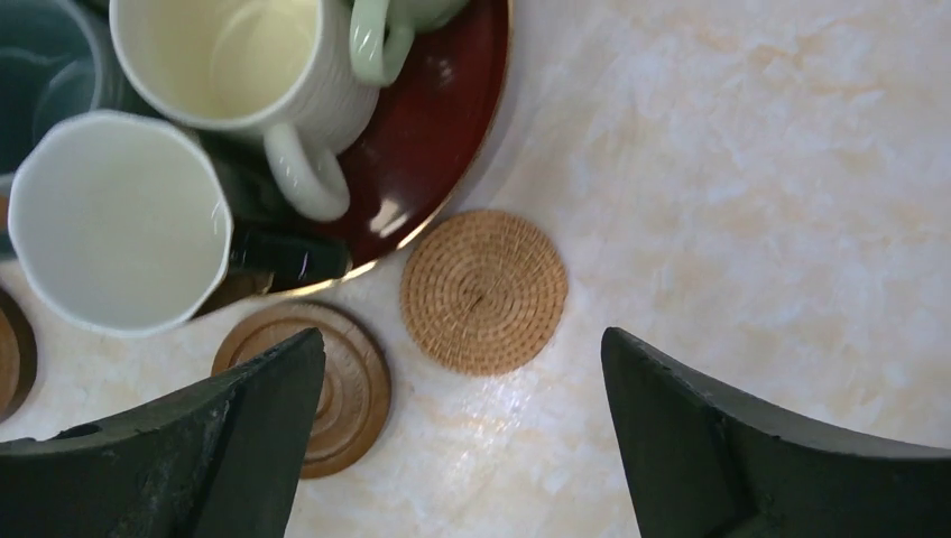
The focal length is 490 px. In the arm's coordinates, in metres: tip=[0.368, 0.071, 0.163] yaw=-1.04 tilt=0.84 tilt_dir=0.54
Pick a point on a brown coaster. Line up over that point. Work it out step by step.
Brown coaster: at (483, 291)
Going straight down, the gripper lands at: (470, 298)
Error right in the picture ≈ 0.008 m
Error up in the picture ≈ 0.004 m
Picture right, in the arm's axes = (cos(yaw), sin(yaw)) = (cos(-1.04), sin(-1.04)) = (0.506, -0.862)
Picture up, in the arm's axes = (-sin(yaw), cos(yaw)) = (0.862, 0.506)
Move = error right × picture right + error up × picture up = 0.008 × (0.506, -0.862) + 0.004 × (0.862, 0.506) = (0.007, -0.005) m
Goal = tip + move = (0.368, 0.071) + (0.007, -0.005) = (0.375, 0.066) m
Length of the move = √(0.007² + (-0.005)²) = 0.009 m
Lined up already (within 0.02 m)? 0.009 < 0.02, so yes
